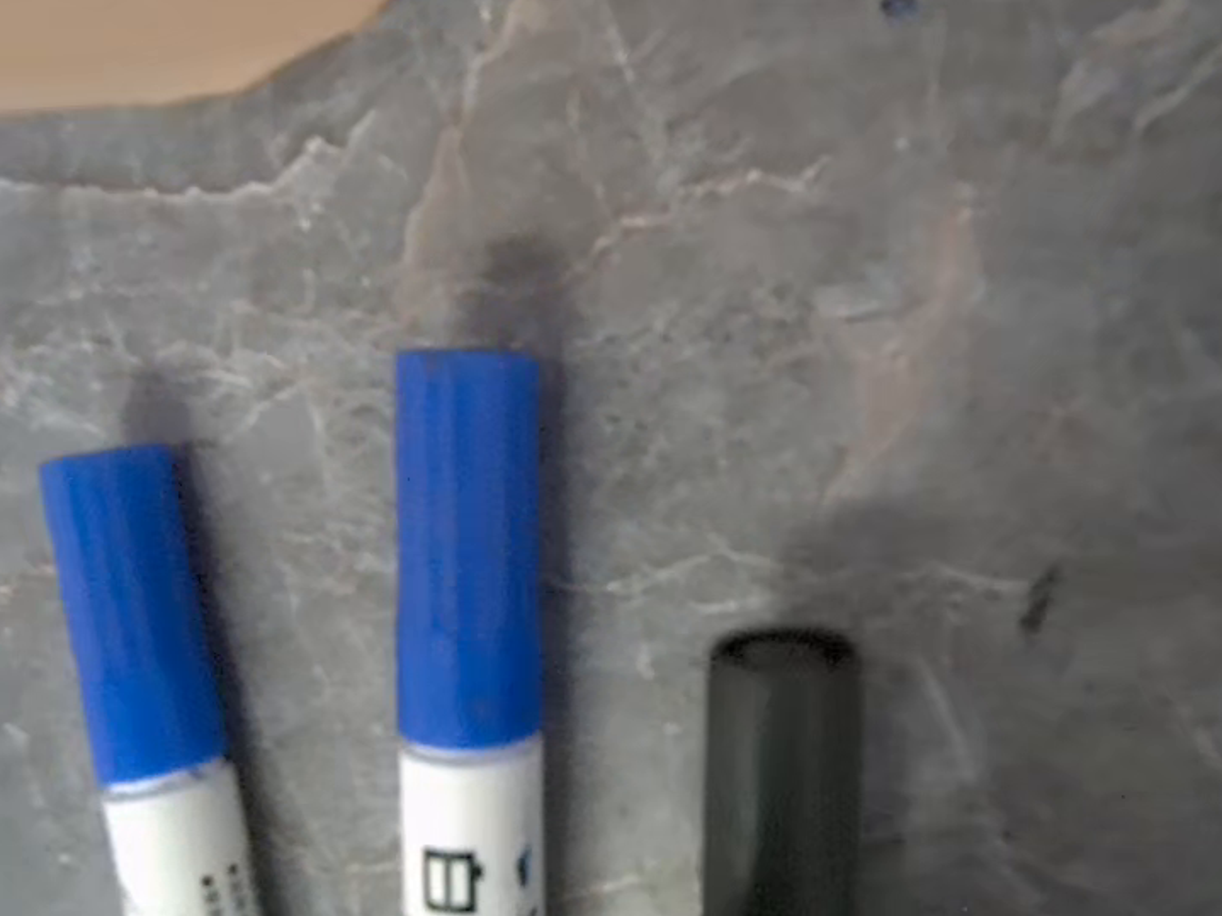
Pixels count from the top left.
Query: If the photo is rotated 90 degrees clockwise, which ends up farther left: the blue cap at (469, 400) or the black pen cap at (786, 675)?
Result: The black pen cap
Query: If someone behind the camera can't find the black pen cap at (786, 675), should I say check to the right or left of the blue cap at (469, 400)?
Result: Right
Query: Supposing the image were spun a quarter turn four times, would the blue cap at (469, 400) lie to the right or left of the black pen cap at (786, 675)?
Result: Left
